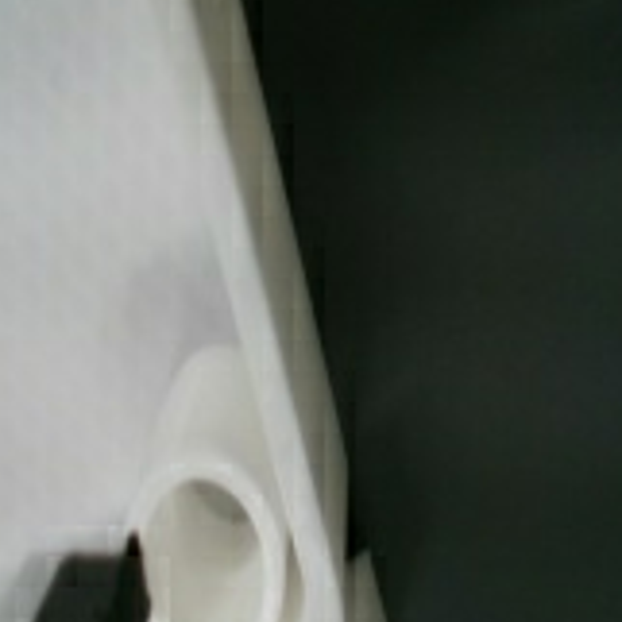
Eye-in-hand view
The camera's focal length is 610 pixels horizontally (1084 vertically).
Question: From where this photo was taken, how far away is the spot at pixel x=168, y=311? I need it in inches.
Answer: 5.9in.

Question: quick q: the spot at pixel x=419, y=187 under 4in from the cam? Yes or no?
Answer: No.

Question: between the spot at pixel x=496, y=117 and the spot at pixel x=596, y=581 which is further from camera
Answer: The spot at pixel x=596, y=581.

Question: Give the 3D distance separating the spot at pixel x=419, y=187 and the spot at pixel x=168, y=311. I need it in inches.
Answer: 2.5in.

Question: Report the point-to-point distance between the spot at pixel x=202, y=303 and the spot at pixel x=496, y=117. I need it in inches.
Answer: 2.9in.

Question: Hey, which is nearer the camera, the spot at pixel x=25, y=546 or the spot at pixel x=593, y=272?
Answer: The spot at pixel x=593, y=272.

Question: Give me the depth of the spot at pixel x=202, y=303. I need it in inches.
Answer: 5.9in.

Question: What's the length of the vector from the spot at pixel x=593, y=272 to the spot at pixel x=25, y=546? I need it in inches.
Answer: 6.0in.

